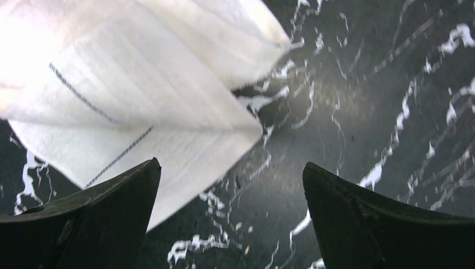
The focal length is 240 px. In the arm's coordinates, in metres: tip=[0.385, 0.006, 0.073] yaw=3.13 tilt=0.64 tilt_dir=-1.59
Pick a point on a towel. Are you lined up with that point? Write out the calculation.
Towel: pixel (122, 69)
Spot straight below the gripper: (230, 143)
Error right in the image ~ -0.067 m
Error up in the image ~ 0.058 m
Image right, in the arm's axes = (cos(yaw), sin(yaw)) = (cos(3.13), sin(3.13)) = (-1.000, 0.012)
Image up, in the arm's axes = (-sin(yaw), cos(yaw)) = (-0.012, -1.000)
Move = error right * image right + error up * image up = -0.067 * (-1.000, 0.012) + 0.058 * (-0.012, -1.000) = (0.066, -0.059) m
Target = tip + move = (0.385, 0.006) + (0.066, -0.059) = (0.451, -0.053) m
Distance to move = sqrt(0.066**2 + (-0.059)**2) = 0.089 m
Lined up (within 0.02 m)? 0.089 >= 0.02, so no
